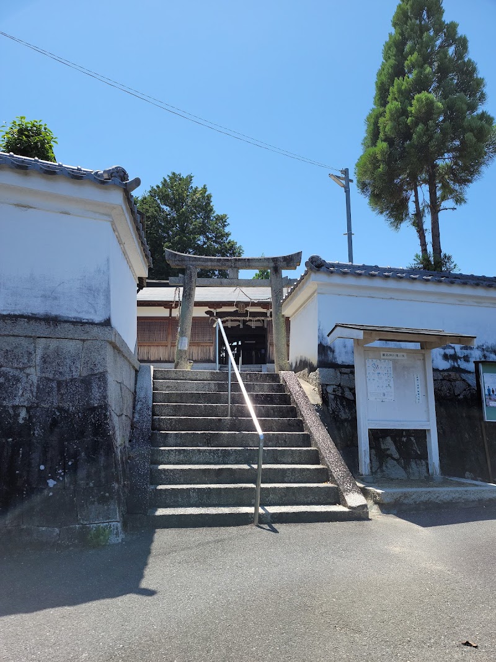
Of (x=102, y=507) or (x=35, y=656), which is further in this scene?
(x=102, y=507)

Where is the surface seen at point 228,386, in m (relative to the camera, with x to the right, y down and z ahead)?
(-0.29, 0.82, 6.86)

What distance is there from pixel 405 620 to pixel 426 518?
2.65 meters

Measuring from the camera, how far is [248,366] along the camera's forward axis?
1825 centimetres

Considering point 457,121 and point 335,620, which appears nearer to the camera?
point 335,620

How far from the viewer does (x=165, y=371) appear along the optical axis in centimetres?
788

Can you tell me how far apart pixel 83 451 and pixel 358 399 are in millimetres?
3948

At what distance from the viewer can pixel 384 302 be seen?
884 cm

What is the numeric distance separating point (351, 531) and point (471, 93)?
66.2 ft

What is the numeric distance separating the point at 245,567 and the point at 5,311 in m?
3.41

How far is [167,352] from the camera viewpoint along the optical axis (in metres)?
16.9

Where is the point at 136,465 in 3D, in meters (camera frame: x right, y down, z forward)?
(-1.27, 1.52, 5.27)

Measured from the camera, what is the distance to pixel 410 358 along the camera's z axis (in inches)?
285

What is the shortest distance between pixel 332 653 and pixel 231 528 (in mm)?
2256

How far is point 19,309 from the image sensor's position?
15.9 ft

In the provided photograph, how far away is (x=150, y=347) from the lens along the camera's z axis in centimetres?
1695

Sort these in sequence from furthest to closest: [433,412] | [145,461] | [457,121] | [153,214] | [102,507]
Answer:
1. [153,214]
2. [457,121]
3. [433,412]
4. [145,461]
5. [102,507]

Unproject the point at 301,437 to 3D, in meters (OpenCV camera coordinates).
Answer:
(0.76, 1.51, 6.61)

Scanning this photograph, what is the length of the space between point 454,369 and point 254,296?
9.42 m

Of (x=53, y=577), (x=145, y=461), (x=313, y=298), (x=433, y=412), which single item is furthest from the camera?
(x=313, y=298)

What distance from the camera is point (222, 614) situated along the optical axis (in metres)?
3.02

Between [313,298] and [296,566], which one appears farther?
[313,298]

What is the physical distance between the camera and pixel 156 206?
2995 cm
